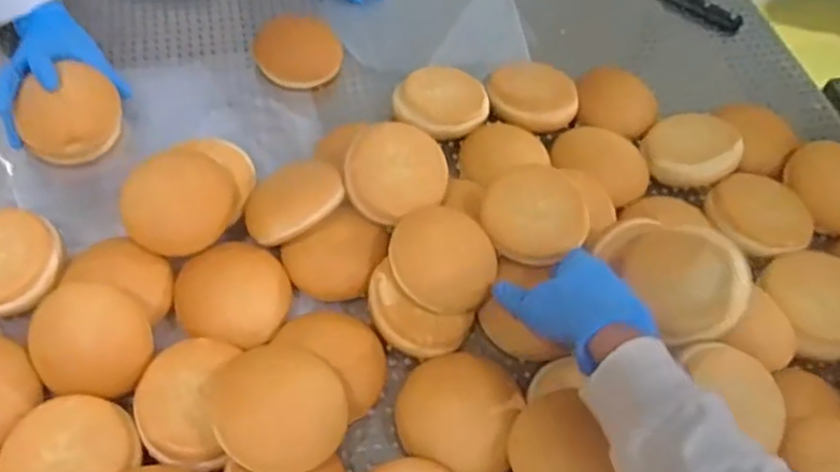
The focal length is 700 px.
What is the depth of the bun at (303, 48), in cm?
80.7
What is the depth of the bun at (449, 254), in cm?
61.1
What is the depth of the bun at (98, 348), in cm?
56.6
